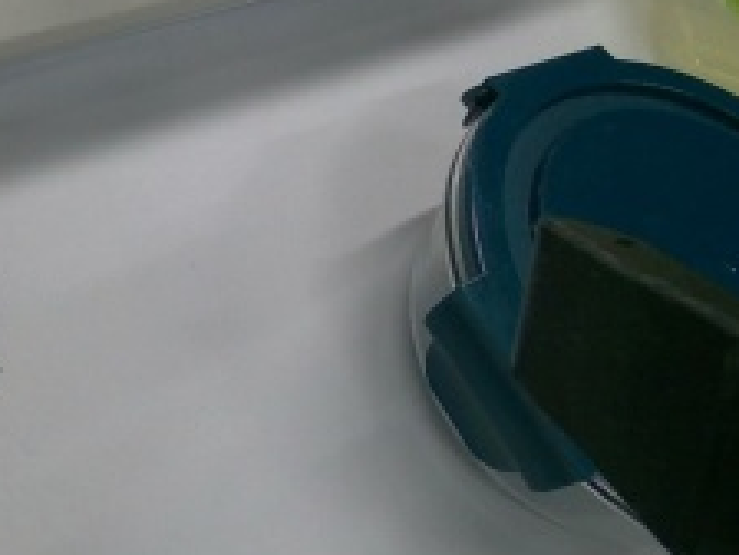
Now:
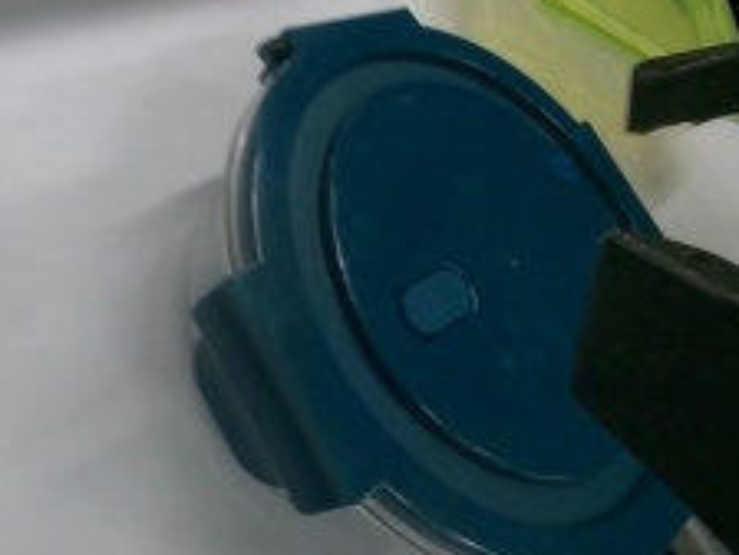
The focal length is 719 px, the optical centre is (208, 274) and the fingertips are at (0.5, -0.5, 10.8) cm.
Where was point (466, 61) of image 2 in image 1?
[667, 87]
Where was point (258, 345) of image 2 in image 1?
[488, 344]
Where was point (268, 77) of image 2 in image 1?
[473, 120]
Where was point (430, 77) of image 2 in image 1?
[630, 105]
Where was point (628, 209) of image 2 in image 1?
out of view
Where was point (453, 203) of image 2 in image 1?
[663, 217]
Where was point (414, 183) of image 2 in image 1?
[621, 201]
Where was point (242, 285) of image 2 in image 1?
[469, 294]
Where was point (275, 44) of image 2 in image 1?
[477, 91]
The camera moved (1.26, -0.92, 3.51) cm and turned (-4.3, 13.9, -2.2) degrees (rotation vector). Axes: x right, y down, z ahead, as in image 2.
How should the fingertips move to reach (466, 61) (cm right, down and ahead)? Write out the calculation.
In image 1: (667, 87)
Lens distortion: small
With the camera's turn undone = (667, 87) rotated by (4.3, -13.9, 2.2) degrees = (464, 66)
Parallax in y = 66 - 61 = 5 px, too small to triangulate
Estimated depth ≈ 20.5 cm
Right of the camera = (x - centre x) · depth / focal length = (466 - 208) · 20.5 / 719 = 7.4 cm
Down from the camera = (y - centre y) · depth / focal length = (61 - 274) · 20.5 / 719 = -6.1 cm
From the fingertips = (right, down, depth) - fingertips = (7.4, -6.1, 20.5) - (0.5, -0.5, 10.8) = (6.9, -5.6, 9.7) cm
Between the fingers? no
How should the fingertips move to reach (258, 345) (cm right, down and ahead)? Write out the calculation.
In image 1: (488, 344)
Lens distortion: small
With the camera's turn undone = (488, 344) rotated by (4.3, -13.9, 2.2) degrees = (299, 294)
Parallax in y = 294 - 345 = -51 px
Pixels from centre = 294 - 274 = 20 px
Depth = (focal length · move down - pixels from centre · move ahead) / parallax = (719 · (-0.92) - 20 · 3.51) / (-51) = (-661.48 - 70.2) / (-51) = -731.68 / (-51) = 14.3 cm
Right of the camera = (x - centre x) · depth / focal length = (258 - 208) · 14.3 / 719 = 1.0 cm
Down from the camera = (y - centre y) · depth / focal length = (345 - 274) · 14.3 / 719 = 1.4 cm
From the fingertips = (right, down, depth) - fingertips = (1.0, 1.4, 14.3) - (0.5, -0.5, 10.8) = (0.5, 1.9, 3.5) cm
Between the fingers? no
